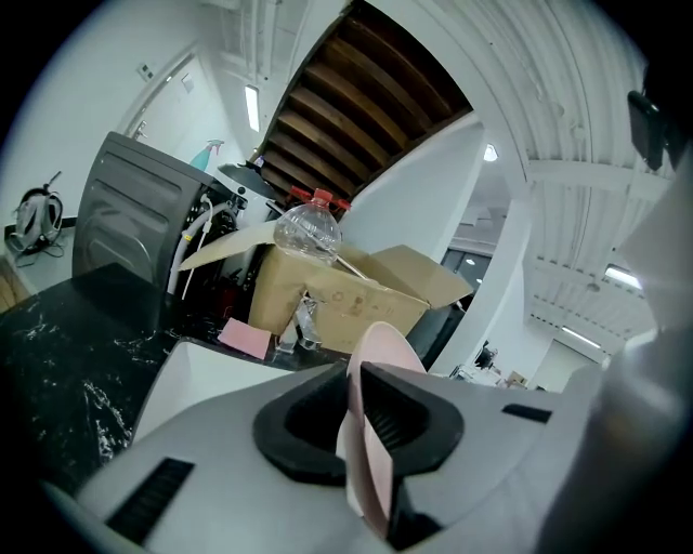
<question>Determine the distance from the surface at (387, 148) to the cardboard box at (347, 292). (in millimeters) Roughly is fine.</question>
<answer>1731 millimetres</answer>
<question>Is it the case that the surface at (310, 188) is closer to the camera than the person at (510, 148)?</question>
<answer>no person in view</answer>
